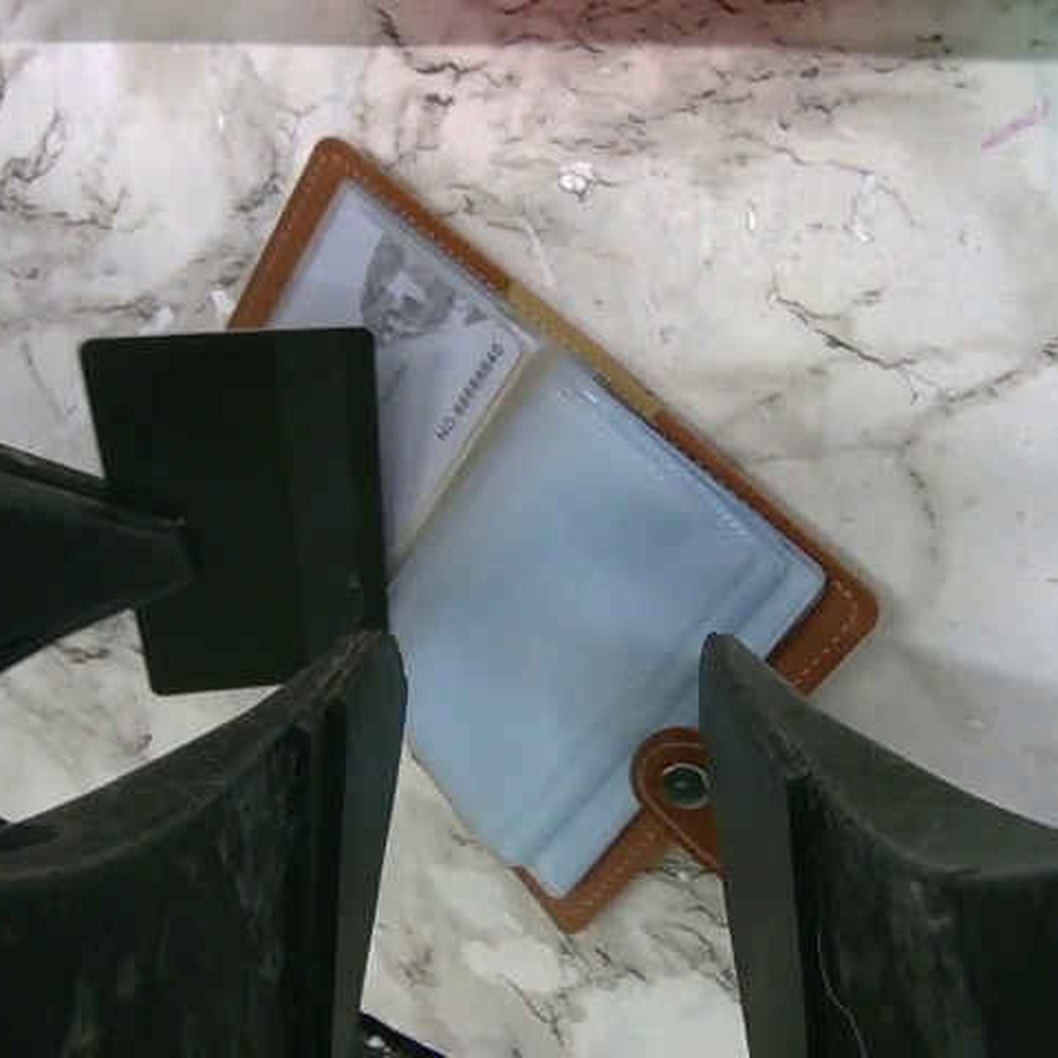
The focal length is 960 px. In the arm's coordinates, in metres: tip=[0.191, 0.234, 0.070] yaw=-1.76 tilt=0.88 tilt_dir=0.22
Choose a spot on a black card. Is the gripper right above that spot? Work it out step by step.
Black card: at (236, 508)
Spot straight below the gripper: (664, 608)
Gap right in the image: about -0.080 m
Gap up in the image: about 0.020 m
Image right, in the arm's axes = (cos(yaw), sin(yaw)) = (cos(-1.76), sin(-1.76)) = (-0.188, -0.982)
Image up, in the arm's axes = (-sin(yaw), cos(yaw)) = (0.982, -0.188)
Move = gap right * image right + gap up * image up = -0.080 * (-0.188, -0.982) + 0.020 * (0.982, -0.188) = (0.035, 0.075) m
Target = tip + move = (0.191, 0.234) + (0.035, 0.075) = (0.226, 0.309) m
Length of the move = sqrt(0.035^2 + 0.075^2) = 0.083 m
Lined up (within 0.02 m)? 0.083 >= 0.02, so no
